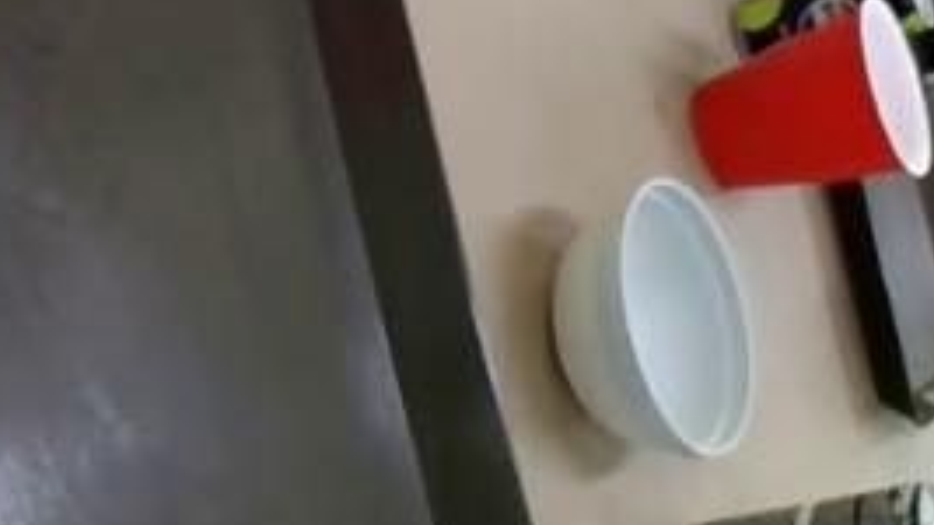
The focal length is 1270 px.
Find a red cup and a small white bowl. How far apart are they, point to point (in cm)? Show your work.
Red cup: at (827, 110), depth ≈ 58.0 cm
Small white bowl: at (687, 302), depth ≈ 54.0 cm
Difference in the image plane ≈ 11.6 cm
Depth difference = 58.0 - 54.0 = 4.0 cm
Total distance = sqrt(difference in the image plane^2 + depth difference^2) = sqrt(11.6^2 + 4.0^2) = 12.3 cm
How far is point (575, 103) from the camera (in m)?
0.542
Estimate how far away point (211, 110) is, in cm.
35.8
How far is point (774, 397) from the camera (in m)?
0.673
